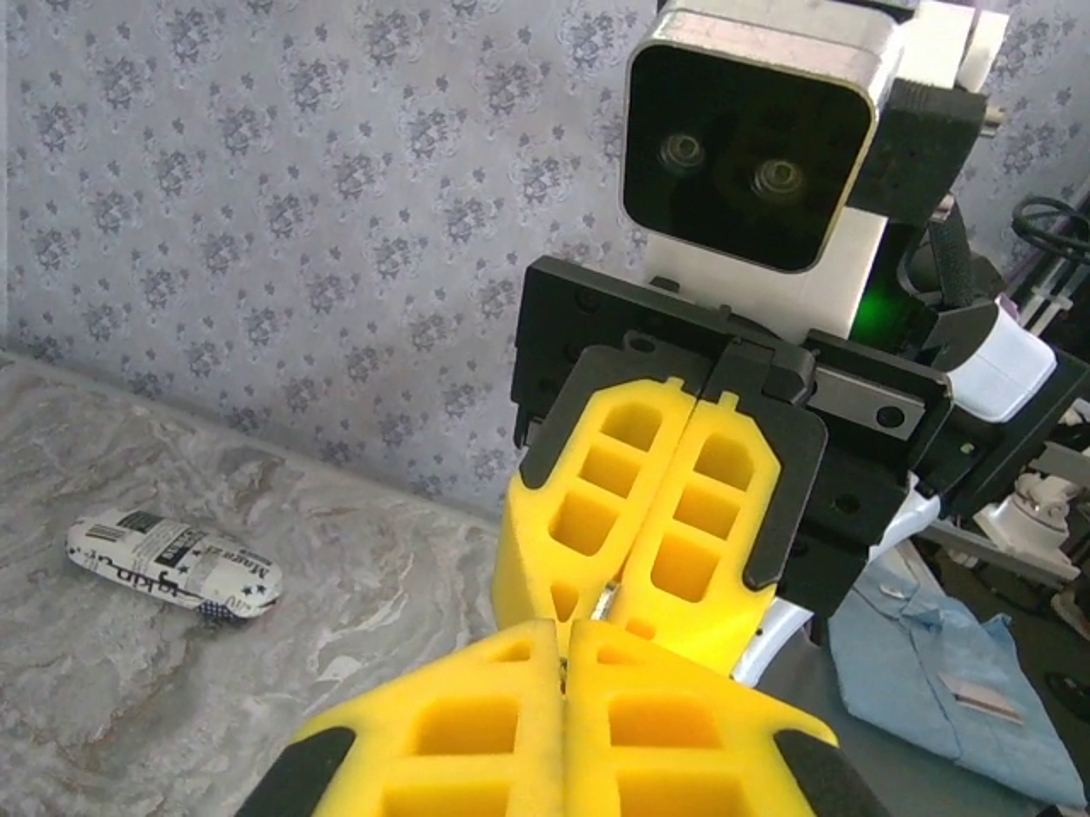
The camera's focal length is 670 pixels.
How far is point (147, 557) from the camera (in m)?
0.501
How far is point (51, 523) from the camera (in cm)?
54.0
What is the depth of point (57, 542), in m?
0.526
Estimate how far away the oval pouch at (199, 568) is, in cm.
49.0
